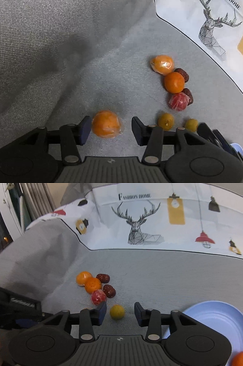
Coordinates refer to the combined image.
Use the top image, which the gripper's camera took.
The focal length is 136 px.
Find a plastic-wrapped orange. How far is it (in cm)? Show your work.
Location: (106, 124)
Opposite edges: (106, 110), (106, 138)
Span in the image = 138 - 110 = 28 px
Physical span ≈ 3.2 cm
Depth = focal length · physical span / span in the image = 136 · 3.2 / 28 = 15.5 cm
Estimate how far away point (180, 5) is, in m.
0.323
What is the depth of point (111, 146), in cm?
18.8
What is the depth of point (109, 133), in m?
0.142
